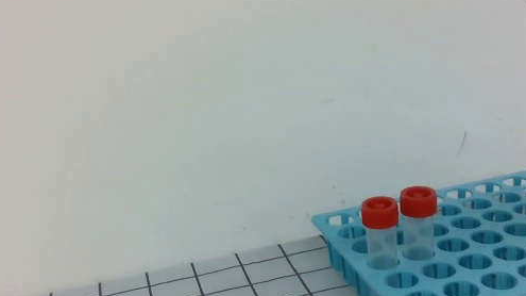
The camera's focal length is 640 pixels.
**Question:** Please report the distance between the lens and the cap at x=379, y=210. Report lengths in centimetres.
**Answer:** It's about 51.6 centimetres away.

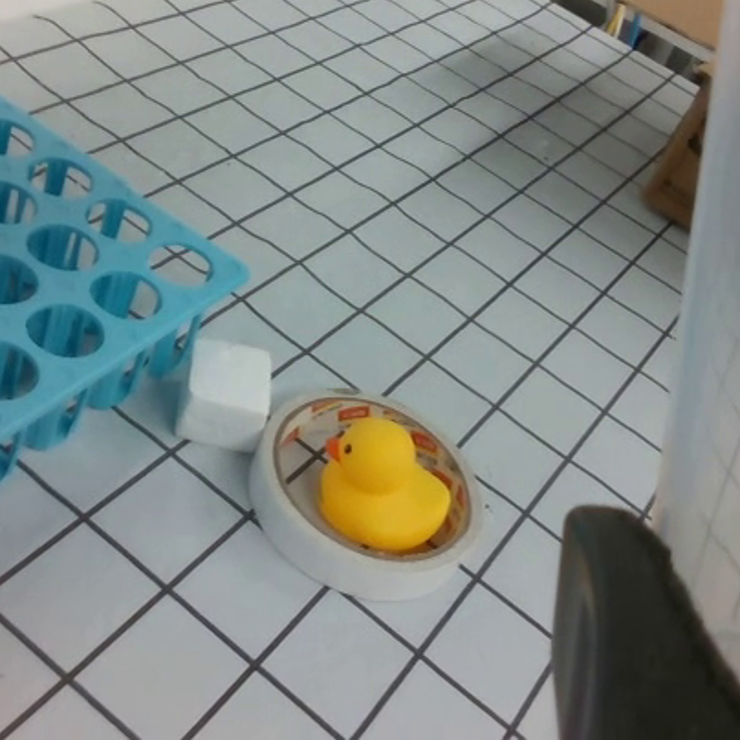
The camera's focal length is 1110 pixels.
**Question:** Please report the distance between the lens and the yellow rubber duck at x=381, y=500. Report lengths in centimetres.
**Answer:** It's about 42.0 centimetres away.

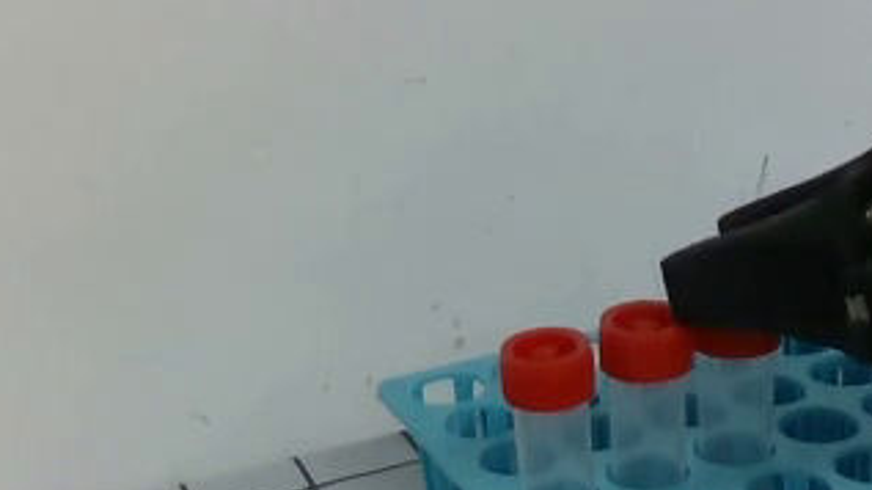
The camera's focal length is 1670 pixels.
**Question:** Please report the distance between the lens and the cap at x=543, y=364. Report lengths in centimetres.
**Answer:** It's about 51.2 centimetres away.

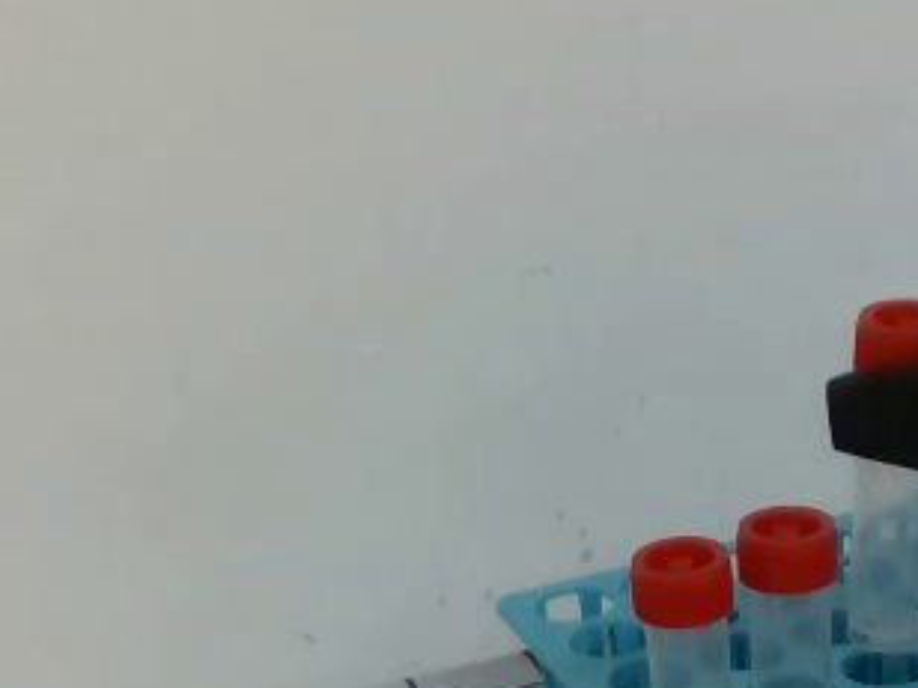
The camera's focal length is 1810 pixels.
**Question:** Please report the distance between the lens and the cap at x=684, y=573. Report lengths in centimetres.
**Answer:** It's about 51.5 centimetres away.

